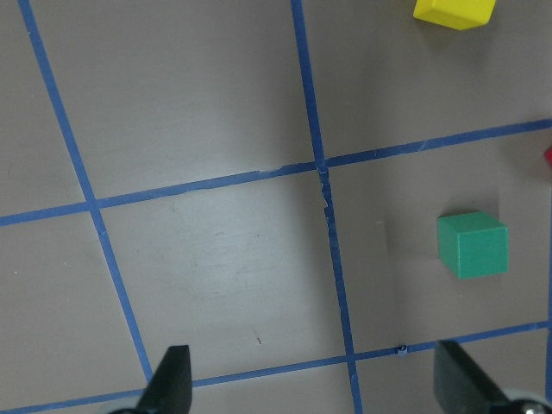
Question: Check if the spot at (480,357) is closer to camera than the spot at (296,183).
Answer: no

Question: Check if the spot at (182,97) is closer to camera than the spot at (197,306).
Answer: yes

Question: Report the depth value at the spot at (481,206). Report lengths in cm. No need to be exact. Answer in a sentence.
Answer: The spot at (481,206) lies at roughly 42 cm from the camera.

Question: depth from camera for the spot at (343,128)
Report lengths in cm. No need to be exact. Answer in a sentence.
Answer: From the look of it, the spot at (343,128) is 40 cm from the camera.

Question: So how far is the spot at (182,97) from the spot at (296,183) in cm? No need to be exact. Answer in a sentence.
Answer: Going straight from the spot at (182,97) to the spot at (296,183) covers 14 cm.

